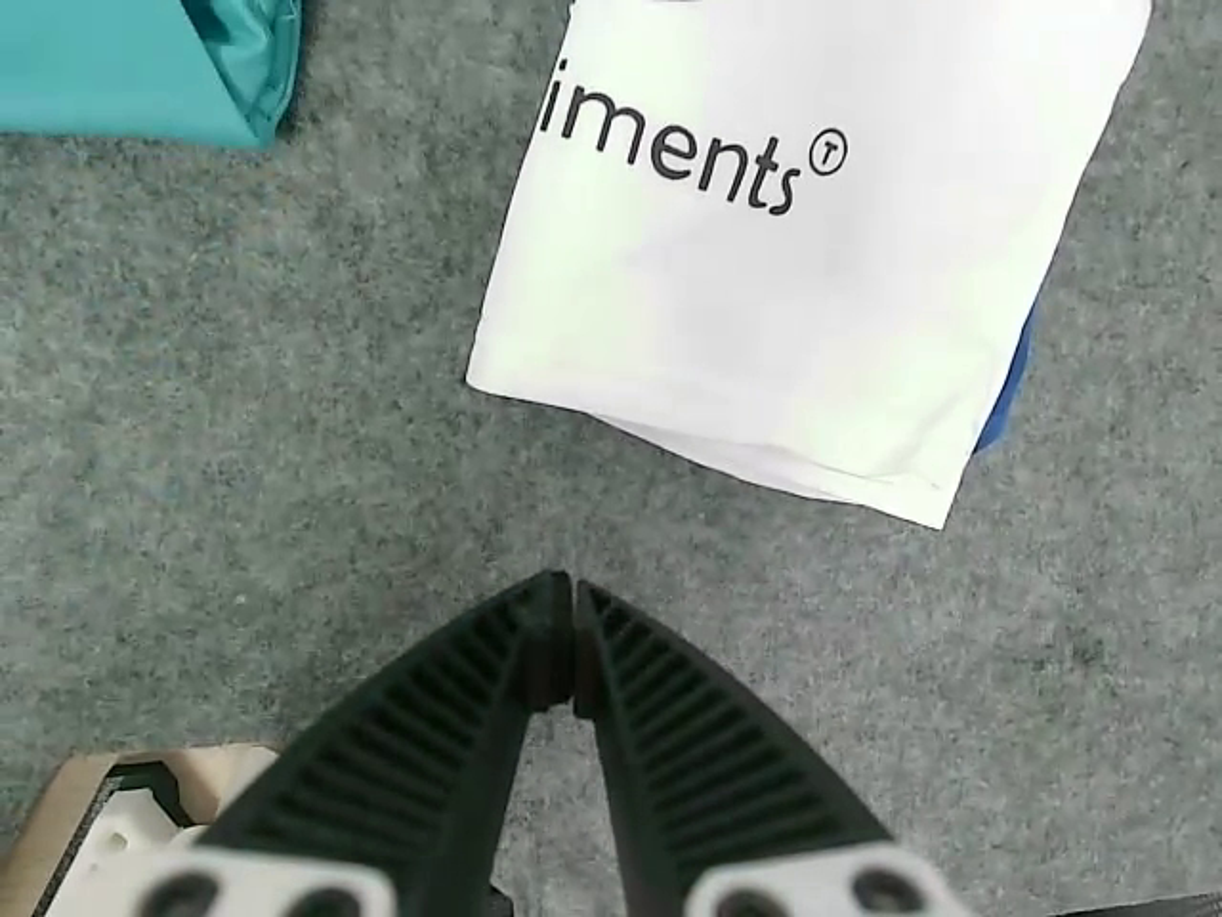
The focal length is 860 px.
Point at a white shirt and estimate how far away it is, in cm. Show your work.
Pixel: (823, 249)
Endpoints: (536, 112), (1047, 272)
Apparent size = √((1047 − 536)² + (272 − 112)²) = 535 px
Actual size ≈ 14.0 cm
Distance = focal length × actual size / apparent size = 860 × 14.0 / 535 = 22.5 cm
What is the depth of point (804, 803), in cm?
8.8
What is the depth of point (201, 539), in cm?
24.0
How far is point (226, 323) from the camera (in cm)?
23.5
